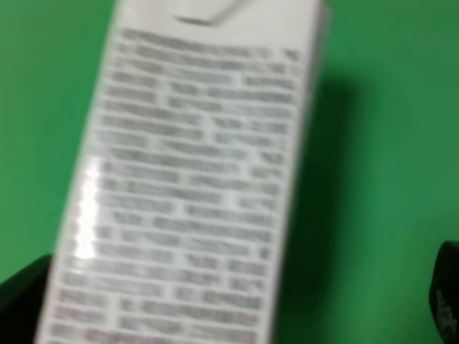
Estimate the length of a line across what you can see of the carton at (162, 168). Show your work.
Actual span ≈ 4.0 cm
Endpoints: (79, 154), (291, 191)
Apparent span = √((291 − 79)² + (191 − 154)²) = 215 px
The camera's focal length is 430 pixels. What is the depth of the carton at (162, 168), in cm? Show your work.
Distance from the camera = focal length × actual span ÷ apparent span = 430 × 4.0 ÷ 215 = 8.0 cm
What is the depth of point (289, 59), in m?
0.085
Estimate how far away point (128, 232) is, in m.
0.078
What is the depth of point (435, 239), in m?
0.138
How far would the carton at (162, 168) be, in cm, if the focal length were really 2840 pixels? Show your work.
Distance from the camera = focal length × actual span ÷ apparent span = 2840 × 4.0 ÷ 215 = 52.8 cm
